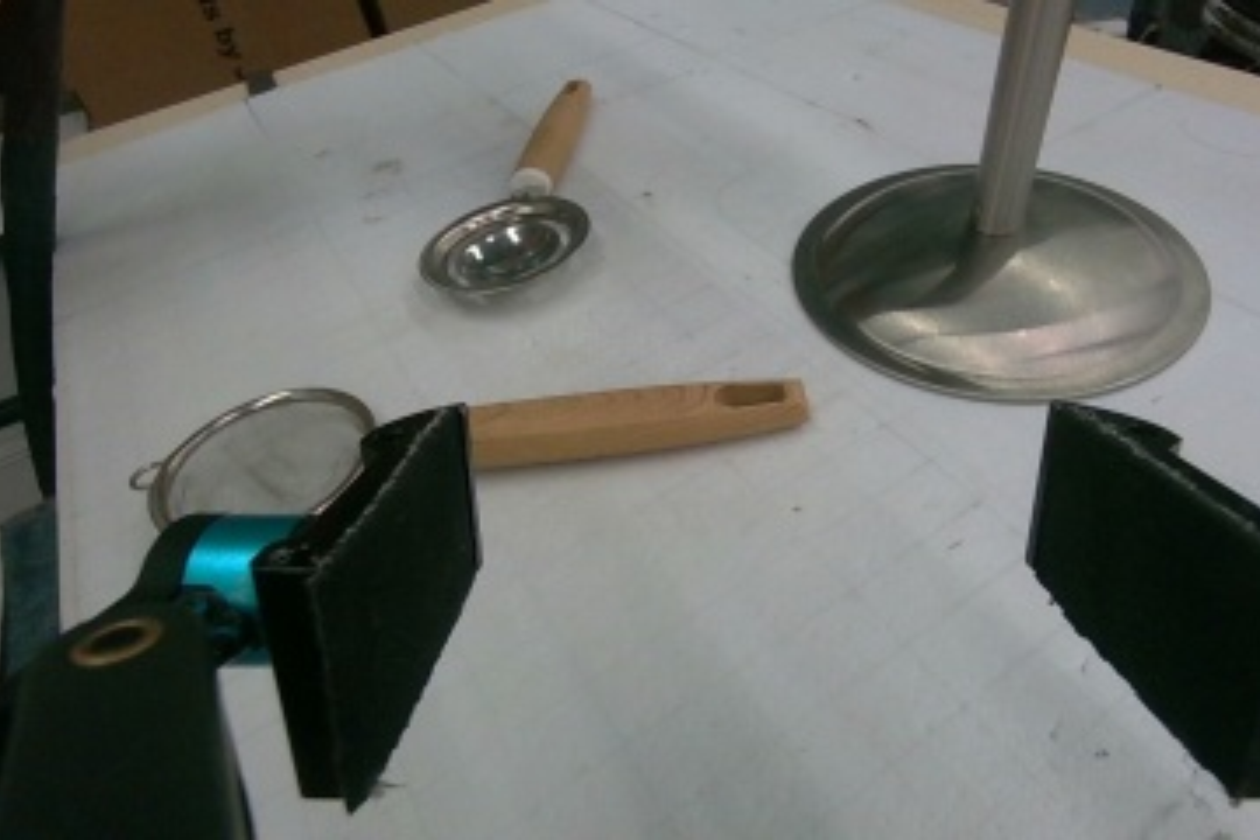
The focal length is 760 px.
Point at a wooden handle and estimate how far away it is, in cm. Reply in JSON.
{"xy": [607, 425], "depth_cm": 23.3}
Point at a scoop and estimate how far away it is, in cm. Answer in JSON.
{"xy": [512, 239], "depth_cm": 32.4}
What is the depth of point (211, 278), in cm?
35.7
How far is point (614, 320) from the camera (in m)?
0.296
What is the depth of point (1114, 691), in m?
0.172
